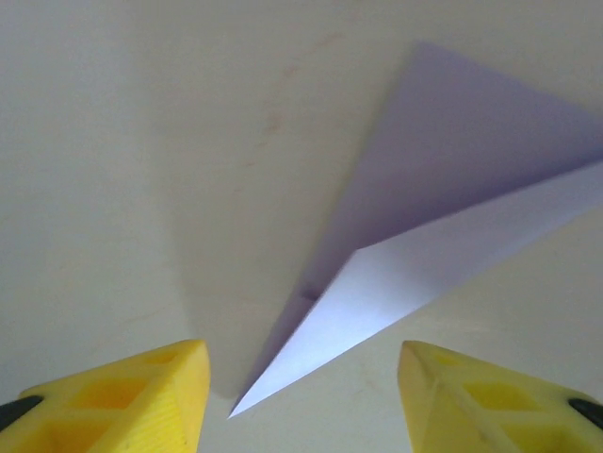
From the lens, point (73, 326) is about 21.2cm away.
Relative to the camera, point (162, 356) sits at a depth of 8.2cm.
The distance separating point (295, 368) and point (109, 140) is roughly 13.7cm.
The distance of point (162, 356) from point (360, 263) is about 9.2cm.
